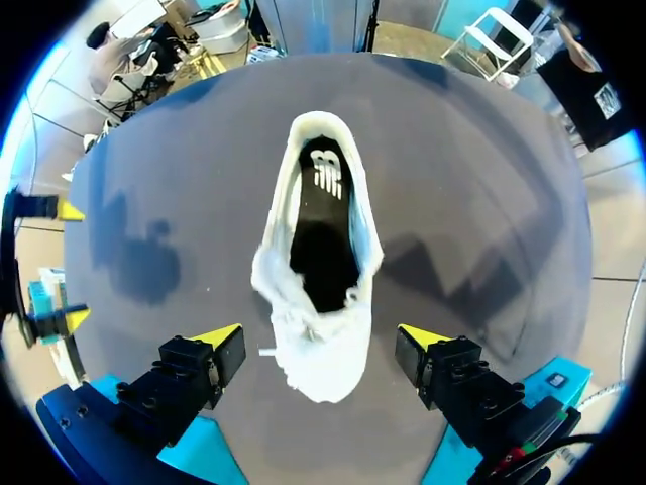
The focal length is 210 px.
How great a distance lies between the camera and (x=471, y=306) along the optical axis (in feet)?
0.772

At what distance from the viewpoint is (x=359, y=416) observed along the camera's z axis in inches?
9.31

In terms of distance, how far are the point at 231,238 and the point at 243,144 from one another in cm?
13.3

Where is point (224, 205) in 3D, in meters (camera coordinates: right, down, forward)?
(-0.128, -0.055, 0.259)

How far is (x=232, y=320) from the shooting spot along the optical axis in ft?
0.827

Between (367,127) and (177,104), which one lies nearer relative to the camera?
(367,127)

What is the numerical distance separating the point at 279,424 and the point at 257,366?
0.116m

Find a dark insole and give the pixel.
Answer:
(321,232)

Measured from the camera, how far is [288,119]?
26.0 cm

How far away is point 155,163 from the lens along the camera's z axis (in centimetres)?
27.2

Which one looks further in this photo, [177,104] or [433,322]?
[177,104]

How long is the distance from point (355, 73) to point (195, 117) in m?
0.280

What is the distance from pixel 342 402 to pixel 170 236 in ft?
1.138

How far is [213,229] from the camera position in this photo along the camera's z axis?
0.849 ft

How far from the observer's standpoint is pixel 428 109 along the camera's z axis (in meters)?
0.250

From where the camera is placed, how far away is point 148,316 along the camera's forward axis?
0.261 metres

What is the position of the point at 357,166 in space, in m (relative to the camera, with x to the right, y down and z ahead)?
(0.029, -0.065, 0.161)

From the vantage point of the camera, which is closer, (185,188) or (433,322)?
(433,322)
